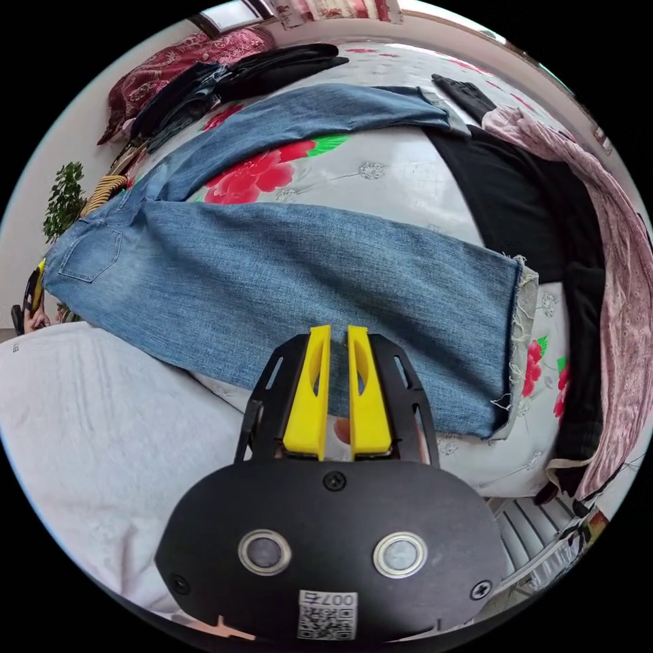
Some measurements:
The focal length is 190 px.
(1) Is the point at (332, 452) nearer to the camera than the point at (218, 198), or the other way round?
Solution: Should be the point at (332, 452).
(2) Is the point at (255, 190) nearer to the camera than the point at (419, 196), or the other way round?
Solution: Should be the point at (419, 196).
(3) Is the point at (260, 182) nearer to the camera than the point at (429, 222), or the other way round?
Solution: Should be the point at (429, 222).
